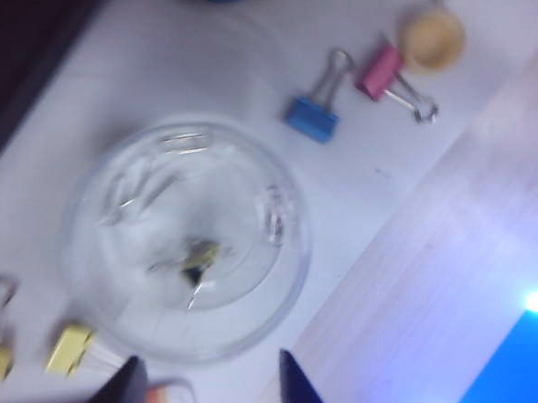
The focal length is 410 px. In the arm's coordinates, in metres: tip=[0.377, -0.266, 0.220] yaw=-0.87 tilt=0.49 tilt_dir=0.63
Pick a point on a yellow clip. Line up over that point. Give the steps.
Yellow clip: pixel (77, 337)
Where the gripper would land: (225, 263)
Gap right in the image: about -0.076 m
Gap up in the image: about -0.039 m
Image right, in the arm's axes = (cos(yaw), sin(yaw)) = (cos(-0.87), sin(-0.87)) = (0.645, -0.764)
Image up, in the arm's axes = (-sin(yaw), cos(yaw)) = (0.764, 0.645)
Move = gap right * image right + gap up * image up = -0.076 * (0.645, -0.764) + (-0.039) * (0.764, 0.645) = (-0.079, 0.033) m
New position = tip + move = (0.377, -0.266) + (-0.079, 0.033) = (0.298, -0.233) m
Length of the move = sqrt((-0.079)^2 + 0.033^2) = 0.086 m
Lined up already (within 0.02 m)? 0.086 >= 0.02, so no
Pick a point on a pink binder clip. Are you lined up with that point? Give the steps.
Pink binder clip: pixel (384, 69)
Where the gripper would land: (225, 263)
Gap right in the image: about 0.083 m
Gap up in the image: about 0.108 m
Image right, in the arm's axes = (cos(yaw), sin(yaw)) = (cos(-0.87), sin(-0.87)) = (0.645, -0.764)
Image up, in the arm's axes = (-sin(yaw), cos(yaw)) = (0.764, 0.645)
Move = gap right * image right + gap up * image up = 0.083 * (0.645, -0.764) + 0.108 * (0.764, 0.645) = (0.136, 0.006) m
New position = tip + move = (0.377, -0.266) + (0.136, 0.006) = (0.513, -0.260) m
Length of the move = sqrt(0.136^2 + 0.006^2) = 0.136 m
Lined up (within 0.02 m)? 0.136 >= 0.02, so no
